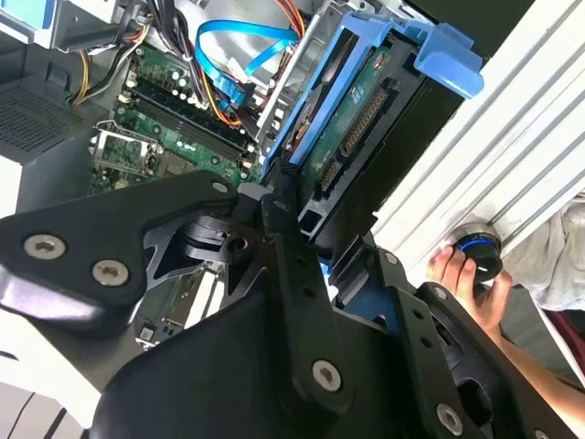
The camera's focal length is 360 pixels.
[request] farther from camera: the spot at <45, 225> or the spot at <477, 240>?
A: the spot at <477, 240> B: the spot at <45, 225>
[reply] A
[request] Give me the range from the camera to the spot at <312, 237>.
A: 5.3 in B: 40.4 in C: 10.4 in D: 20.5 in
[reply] A
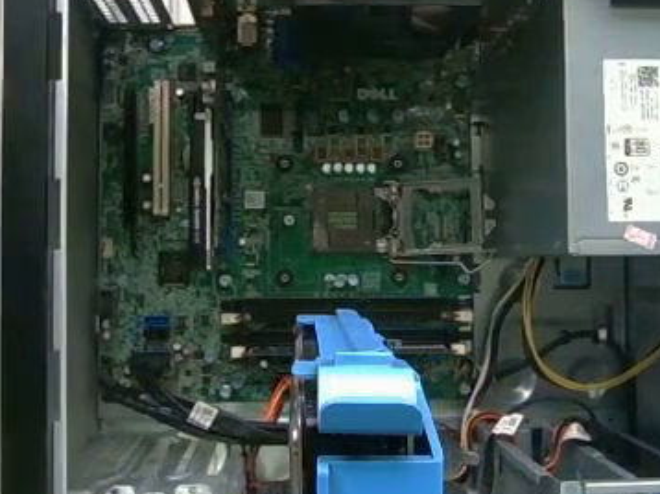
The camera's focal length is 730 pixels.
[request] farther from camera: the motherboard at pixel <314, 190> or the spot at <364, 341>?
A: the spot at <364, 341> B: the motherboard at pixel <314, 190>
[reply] B
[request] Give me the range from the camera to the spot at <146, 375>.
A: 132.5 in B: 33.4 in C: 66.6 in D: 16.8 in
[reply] D
